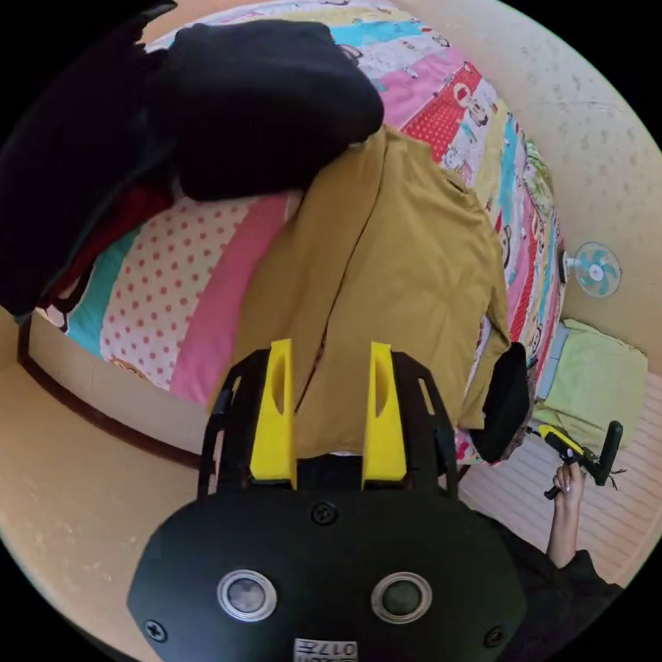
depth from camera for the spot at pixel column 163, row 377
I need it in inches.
Approx. 8.6 inches
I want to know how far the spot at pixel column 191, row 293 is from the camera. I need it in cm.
Approx. 21.8 centimetres
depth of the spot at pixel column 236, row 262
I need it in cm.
Approx. 23.7 centimetres
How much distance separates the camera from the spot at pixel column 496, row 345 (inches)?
Approx. 19.3 inches
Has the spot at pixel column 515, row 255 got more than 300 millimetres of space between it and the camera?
Yes
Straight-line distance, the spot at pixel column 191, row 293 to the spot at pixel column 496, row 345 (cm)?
Approx. 68.5 centimetres
